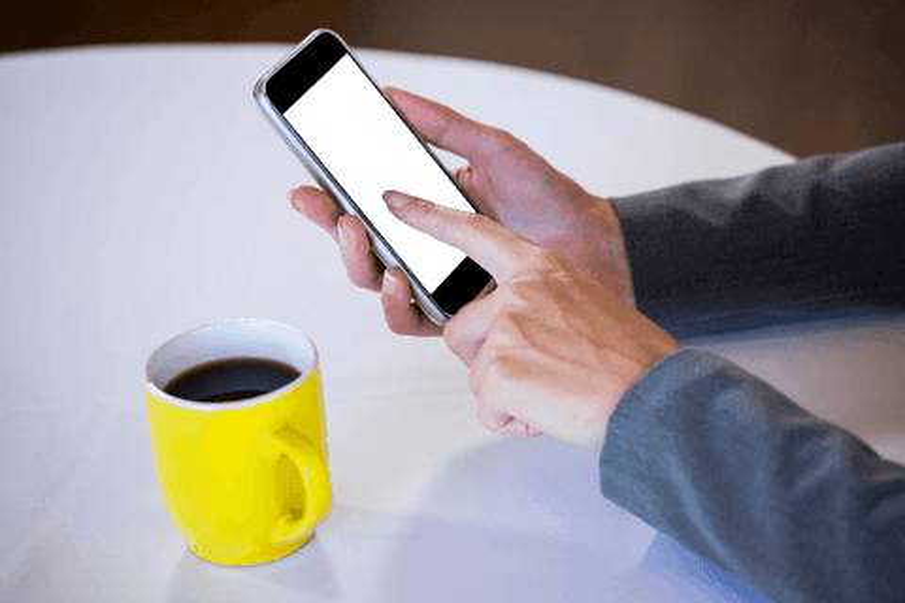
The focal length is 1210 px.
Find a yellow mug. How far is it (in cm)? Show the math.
Location: (240, 445)
Opposite edges: (225, 323), (255, 562)
Size in pixels = √((255 − 225)² + (562 − 323)²) = 241 px
Physical size ≈ 9.9 cm
Depth = focal length × physical size / size in pixels = 1210 × 9.9 / 241 = 49.7 cm
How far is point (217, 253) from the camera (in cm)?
72.6
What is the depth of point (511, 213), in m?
0.735
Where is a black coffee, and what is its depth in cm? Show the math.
Location: (230, 379)
Opposite edges: (164, 389), (296, 372)
Size in pixels = √((296 − 164)² + (389 − 372)²) = 133 px
Physical size ≈ 5.8 cm
Depth = focal length × physical size / size in pixels = 1210 × 5.8 / 133 = 52.8 cm
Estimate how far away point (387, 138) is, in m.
0.625
